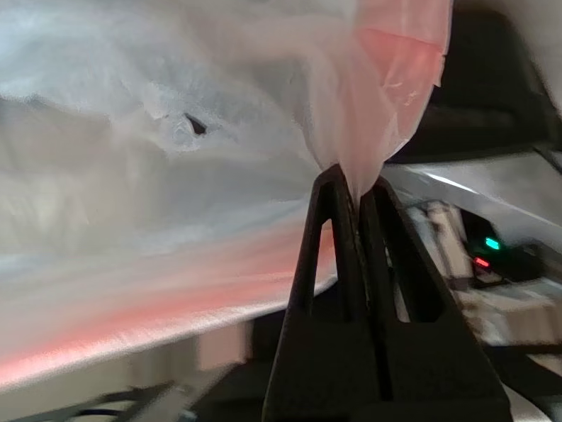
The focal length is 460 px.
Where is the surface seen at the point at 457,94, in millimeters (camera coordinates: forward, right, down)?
(373, 149, -99)

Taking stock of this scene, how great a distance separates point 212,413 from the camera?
38.2 cm

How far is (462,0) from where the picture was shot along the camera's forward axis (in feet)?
1.649

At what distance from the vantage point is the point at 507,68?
418mm

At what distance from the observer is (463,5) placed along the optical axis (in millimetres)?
510

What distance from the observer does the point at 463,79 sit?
396mm

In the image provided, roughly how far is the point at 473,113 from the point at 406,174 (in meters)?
0.081

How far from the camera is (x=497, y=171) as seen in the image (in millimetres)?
376

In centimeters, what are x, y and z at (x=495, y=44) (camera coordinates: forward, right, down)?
(44.1, 21.6, -16.9)

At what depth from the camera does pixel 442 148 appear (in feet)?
1.140

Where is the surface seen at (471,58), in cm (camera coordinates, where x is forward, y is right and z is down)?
(42.1, 18.3, -14.7)

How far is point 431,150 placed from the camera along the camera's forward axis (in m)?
0.344

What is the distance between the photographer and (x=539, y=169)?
397 millimetres

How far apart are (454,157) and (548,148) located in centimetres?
10.3
